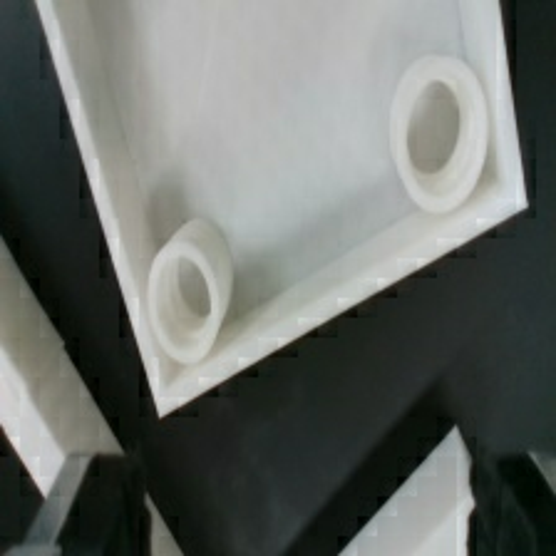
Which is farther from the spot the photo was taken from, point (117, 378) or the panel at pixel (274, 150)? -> Point (117, 378).
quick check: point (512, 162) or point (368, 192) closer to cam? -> Point (512, 162).
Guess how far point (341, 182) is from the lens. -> Approximately 0.184 m.
